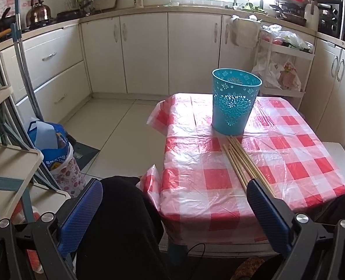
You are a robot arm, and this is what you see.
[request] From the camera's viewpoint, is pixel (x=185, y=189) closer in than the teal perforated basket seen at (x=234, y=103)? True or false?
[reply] True.
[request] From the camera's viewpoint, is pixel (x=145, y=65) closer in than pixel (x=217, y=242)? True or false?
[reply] False.
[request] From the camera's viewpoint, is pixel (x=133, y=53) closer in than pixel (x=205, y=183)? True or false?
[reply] False.
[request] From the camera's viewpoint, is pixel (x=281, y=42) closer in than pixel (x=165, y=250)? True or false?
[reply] False.
